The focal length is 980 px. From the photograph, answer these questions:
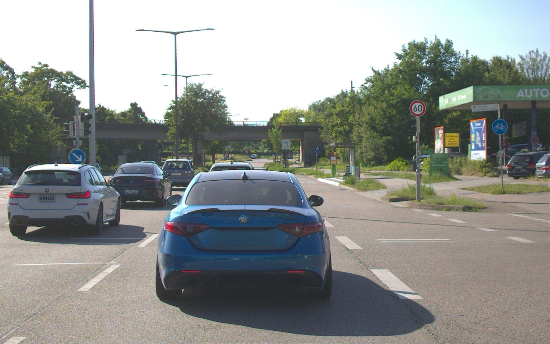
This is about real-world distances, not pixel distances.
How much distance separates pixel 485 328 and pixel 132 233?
40.0ft

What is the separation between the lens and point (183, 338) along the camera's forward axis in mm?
8454

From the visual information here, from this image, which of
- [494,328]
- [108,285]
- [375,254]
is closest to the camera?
[494,328]

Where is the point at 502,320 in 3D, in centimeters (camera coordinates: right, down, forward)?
(222, 147, 951)

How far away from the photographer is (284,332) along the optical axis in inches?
345

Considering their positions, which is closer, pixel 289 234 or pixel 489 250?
pixel 289 234

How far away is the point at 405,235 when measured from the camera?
19.9m

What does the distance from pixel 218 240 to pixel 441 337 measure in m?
2.31

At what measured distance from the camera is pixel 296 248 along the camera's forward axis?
9485mm

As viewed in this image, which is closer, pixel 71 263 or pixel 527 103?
pixel 71 263

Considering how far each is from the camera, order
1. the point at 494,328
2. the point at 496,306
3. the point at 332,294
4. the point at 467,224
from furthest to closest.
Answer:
1. the point at 467,224
2. the point at 496,306
3. the point at 332,294
4. the point at 494,328

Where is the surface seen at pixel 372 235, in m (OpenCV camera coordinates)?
(2.03, 1.36, 20.10)

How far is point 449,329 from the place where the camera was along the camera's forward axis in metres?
9.07

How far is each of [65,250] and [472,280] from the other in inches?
282

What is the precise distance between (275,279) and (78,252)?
7.51m

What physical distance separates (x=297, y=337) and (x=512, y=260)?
751cm

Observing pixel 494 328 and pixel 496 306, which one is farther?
pixel 496 306

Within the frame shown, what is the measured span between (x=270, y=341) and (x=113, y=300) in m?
2.84

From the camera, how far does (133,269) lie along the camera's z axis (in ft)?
45.2

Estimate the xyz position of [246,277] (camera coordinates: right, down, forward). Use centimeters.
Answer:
(-26, 103, 934)

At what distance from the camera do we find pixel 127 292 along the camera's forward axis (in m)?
11.5

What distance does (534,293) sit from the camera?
38.2ft

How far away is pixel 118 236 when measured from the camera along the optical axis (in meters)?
19.5
